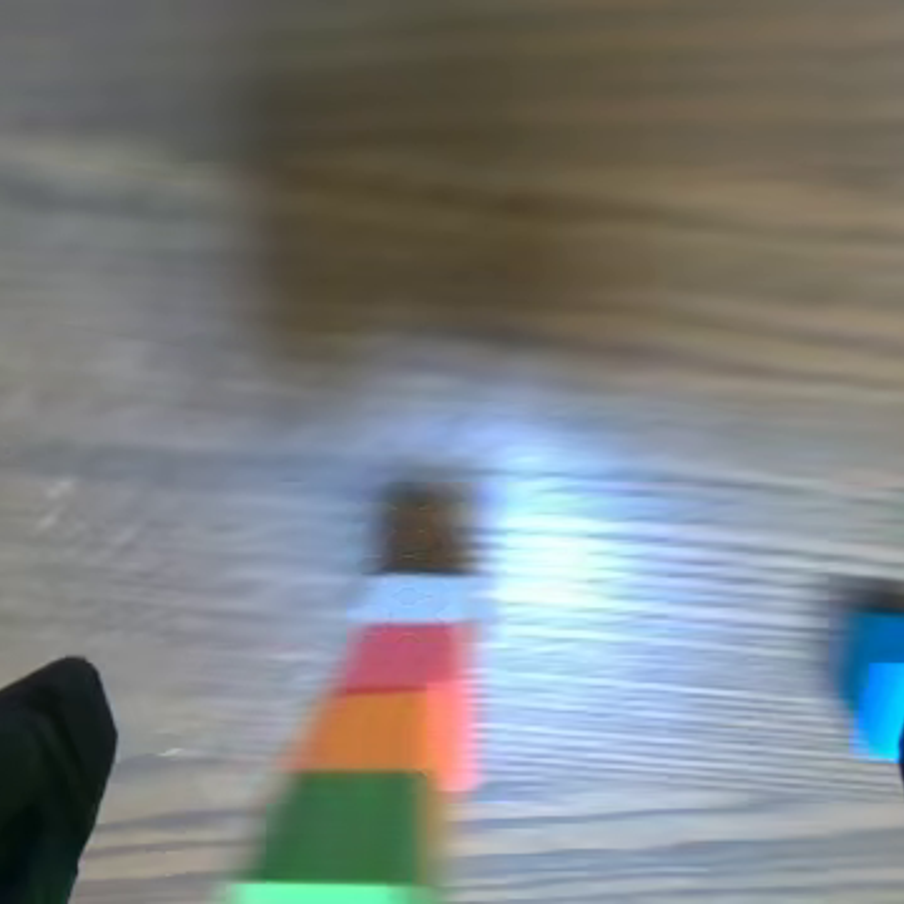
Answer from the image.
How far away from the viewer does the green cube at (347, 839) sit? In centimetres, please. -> 12.6
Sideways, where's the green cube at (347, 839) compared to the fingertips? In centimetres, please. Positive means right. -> -2.4
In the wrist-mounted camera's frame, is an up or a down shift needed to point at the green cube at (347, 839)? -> down
